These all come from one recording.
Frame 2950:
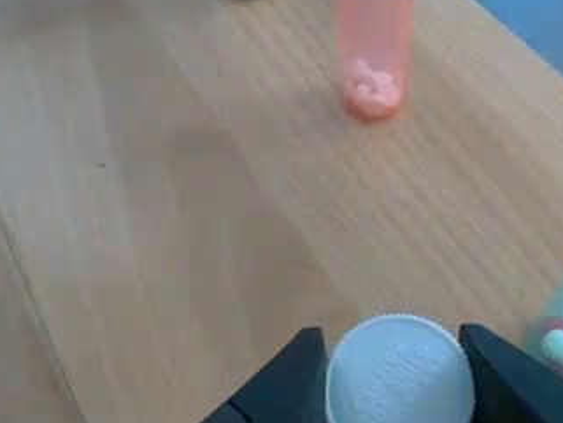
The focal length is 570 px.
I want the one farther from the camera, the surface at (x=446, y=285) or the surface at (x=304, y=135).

It's the surface at (x=304, y=135).

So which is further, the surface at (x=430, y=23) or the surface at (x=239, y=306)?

The surface at (x=430, y=23), by depth.

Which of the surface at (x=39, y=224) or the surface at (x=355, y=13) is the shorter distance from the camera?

The surface at (x=355, y=13), by the look of it.

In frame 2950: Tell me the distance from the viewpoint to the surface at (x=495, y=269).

The depth is 17.1 centimetres.

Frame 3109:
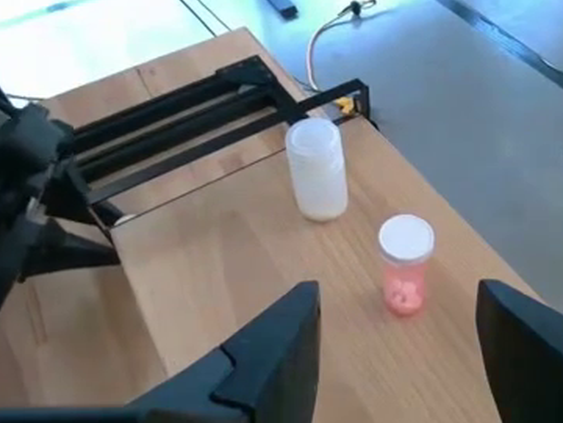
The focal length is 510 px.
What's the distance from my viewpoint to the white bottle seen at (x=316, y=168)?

The white bottle seen at (x=316, y=168) sits about 29.4 centimetres away.

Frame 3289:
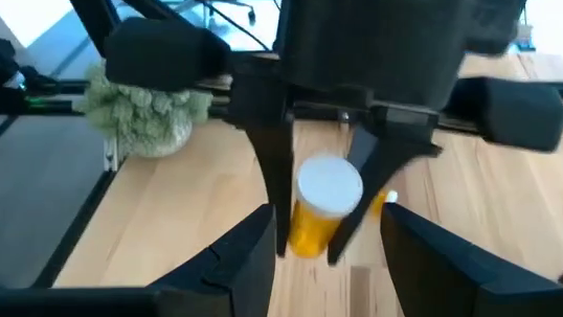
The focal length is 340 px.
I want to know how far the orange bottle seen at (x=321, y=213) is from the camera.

It's about 12.7 centimetres away.

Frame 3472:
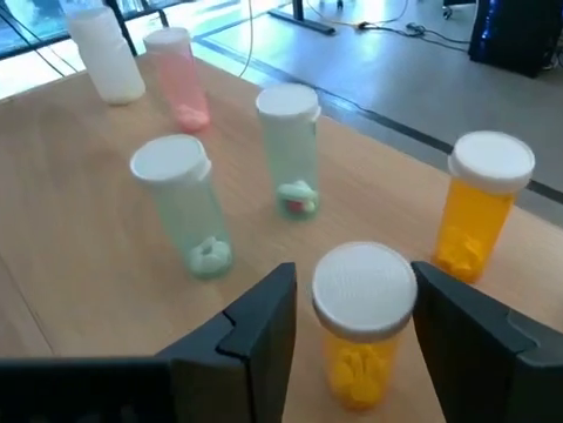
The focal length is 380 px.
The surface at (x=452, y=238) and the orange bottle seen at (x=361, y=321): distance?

approx 8.1 centimetres

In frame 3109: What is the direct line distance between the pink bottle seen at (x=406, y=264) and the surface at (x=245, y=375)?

It comes to 17.9 centimetres.

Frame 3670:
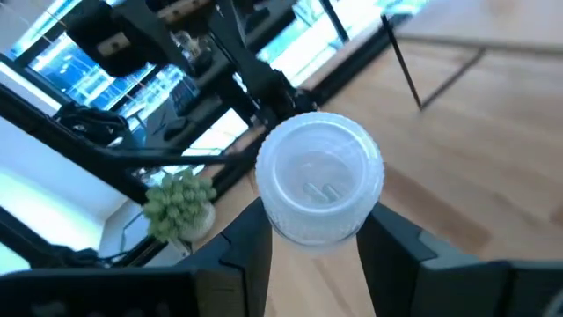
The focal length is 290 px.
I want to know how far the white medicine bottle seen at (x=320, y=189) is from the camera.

Roughly 7.5 centimetres from the viewpoint.

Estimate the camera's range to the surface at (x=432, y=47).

The surface at (x=432, y=47) sits about 58.0 centimetres away.

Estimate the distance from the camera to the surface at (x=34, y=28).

Estimated at 274.5 centimetres.

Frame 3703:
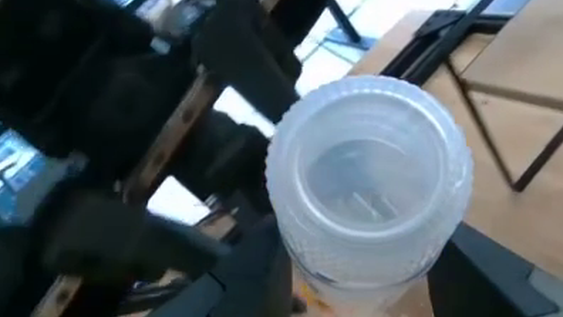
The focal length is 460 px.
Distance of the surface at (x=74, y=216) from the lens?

15.6 centimetres from the camera.

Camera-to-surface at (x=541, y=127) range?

Depth: 46.2 centimetres.

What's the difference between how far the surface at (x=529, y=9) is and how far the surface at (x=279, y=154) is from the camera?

28.3 centimetres.

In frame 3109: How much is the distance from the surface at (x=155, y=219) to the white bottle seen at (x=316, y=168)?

Somewhere around 12.3 centimetres.

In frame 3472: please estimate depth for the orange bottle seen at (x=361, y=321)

8.4 centimetres, roughly.

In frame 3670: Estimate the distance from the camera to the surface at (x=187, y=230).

Approximately 55.6 centimetres.

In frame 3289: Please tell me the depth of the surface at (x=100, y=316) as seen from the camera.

I'd say 3.6 centimetres.

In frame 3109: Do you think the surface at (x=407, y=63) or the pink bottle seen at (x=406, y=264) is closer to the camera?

It's the pink bottle seen at (x=406, y=264).

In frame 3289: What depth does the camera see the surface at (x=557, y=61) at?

Somewhere near 52.7 centimetres.

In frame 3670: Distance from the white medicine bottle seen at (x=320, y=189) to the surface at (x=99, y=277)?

My estimate is 5.2 centimetres.

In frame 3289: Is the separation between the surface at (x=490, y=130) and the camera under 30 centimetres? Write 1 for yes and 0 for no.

1

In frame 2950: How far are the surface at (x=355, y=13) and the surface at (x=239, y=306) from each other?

9.3 centimetres or so.

